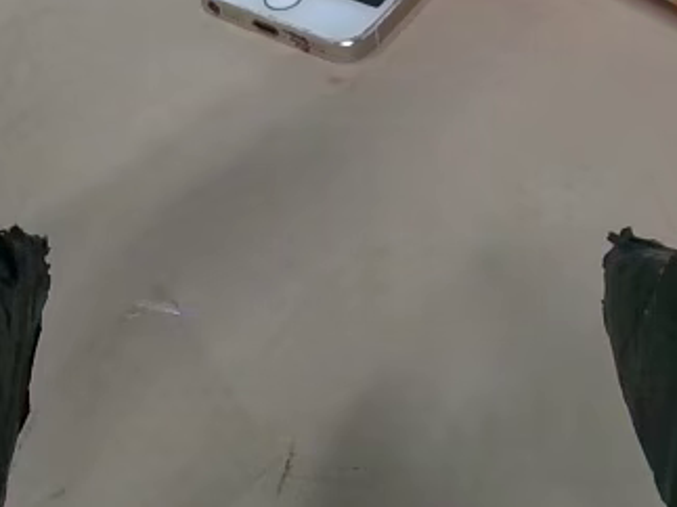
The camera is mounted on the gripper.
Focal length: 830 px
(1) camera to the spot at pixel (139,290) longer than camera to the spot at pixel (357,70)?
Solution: No
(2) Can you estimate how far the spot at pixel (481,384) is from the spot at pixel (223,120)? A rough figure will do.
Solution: 86 millimeters
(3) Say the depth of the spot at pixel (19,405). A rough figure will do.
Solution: 91 millimeters
